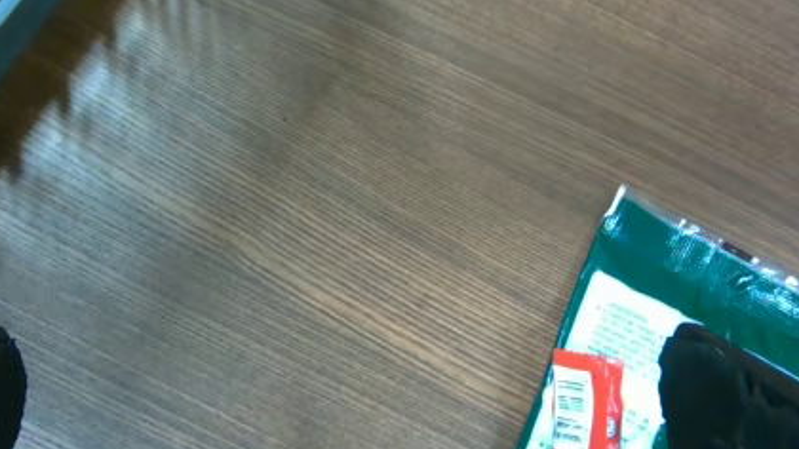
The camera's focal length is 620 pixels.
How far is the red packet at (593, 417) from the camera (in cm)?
27.8
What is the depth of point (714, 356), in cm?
8.2
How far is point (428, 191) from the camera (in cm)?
29.6
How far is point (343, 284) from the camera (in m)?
0.280
